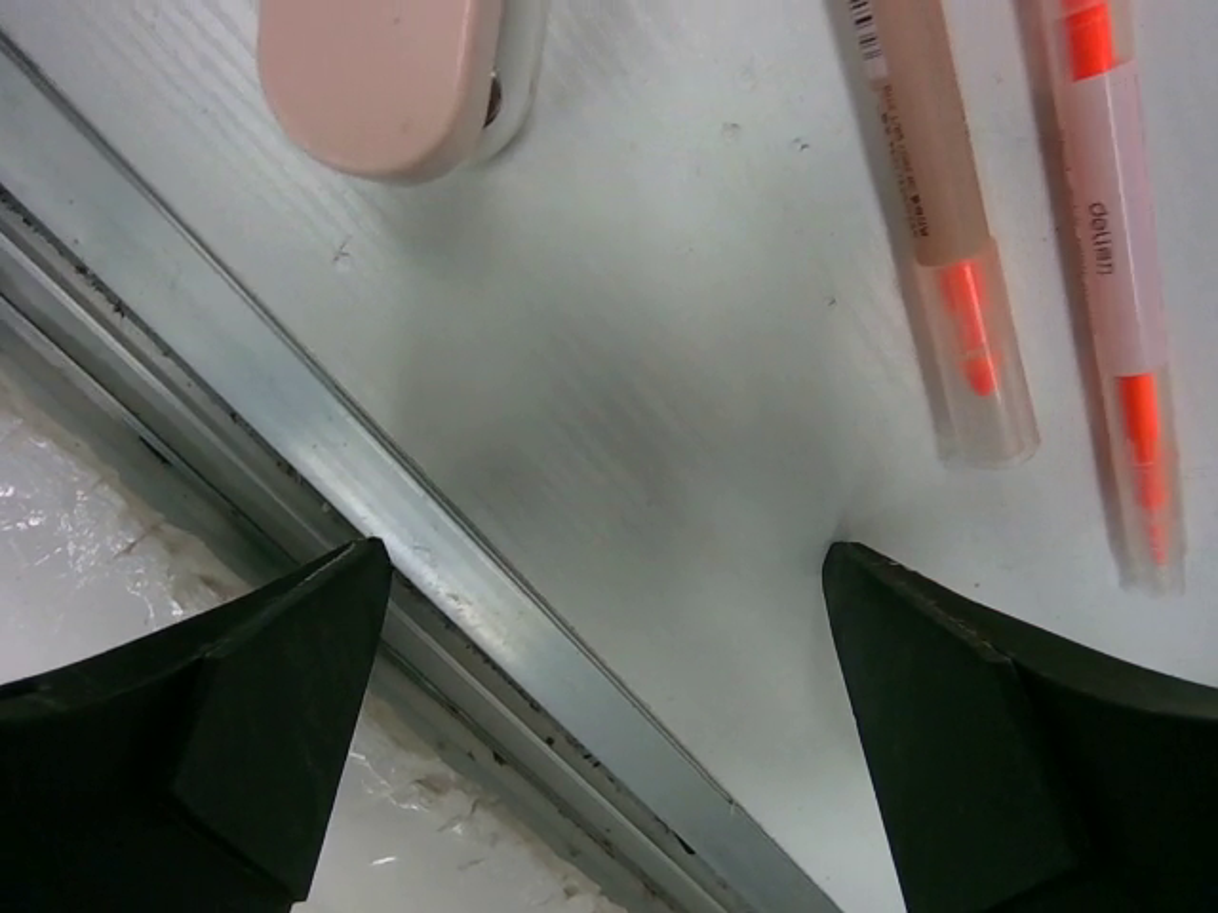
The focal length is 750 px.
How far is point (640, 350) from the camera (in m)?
0.130
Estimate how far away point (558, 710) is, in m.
0.174
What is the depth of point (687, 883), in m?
0.204
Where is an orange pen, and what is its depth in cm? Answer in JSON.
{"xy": [1089, 33], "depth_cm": 10.5}
